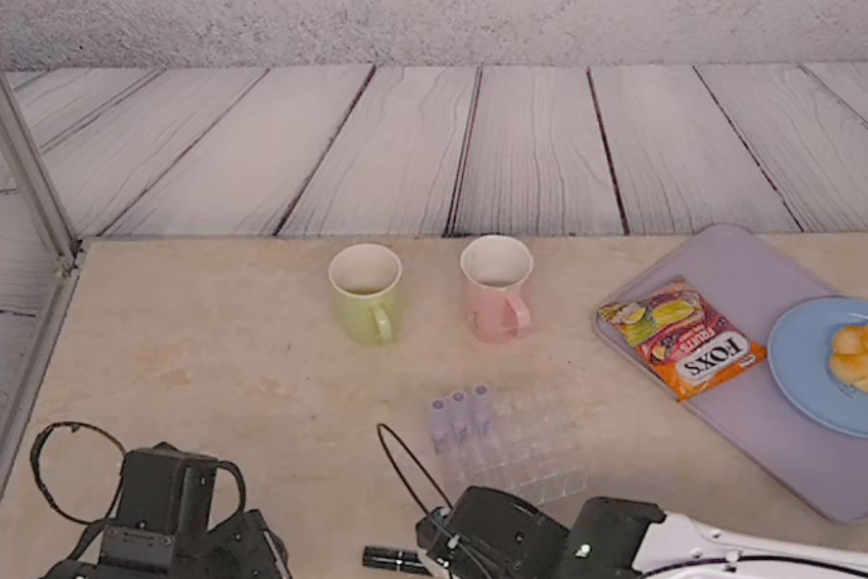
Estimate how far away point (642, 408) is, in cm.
106.7
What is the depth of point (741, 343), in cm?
108.5
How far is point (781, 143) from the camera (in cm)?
116.1
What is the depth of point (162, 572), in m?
0.620
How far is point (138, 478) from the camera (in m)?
0.634
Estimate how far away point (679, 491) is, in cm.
99.4
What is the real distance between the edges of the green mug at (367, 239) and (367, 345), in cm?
12.5
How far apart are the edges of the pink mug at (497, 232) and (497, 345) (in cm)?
12.8
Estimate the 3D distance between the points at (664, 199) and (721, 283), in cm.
13.2
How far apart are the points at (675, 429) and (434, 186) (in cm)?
42.5
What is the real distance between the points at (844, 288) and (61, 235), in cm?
100.4
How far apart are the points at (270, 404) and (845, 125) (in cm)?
75.6
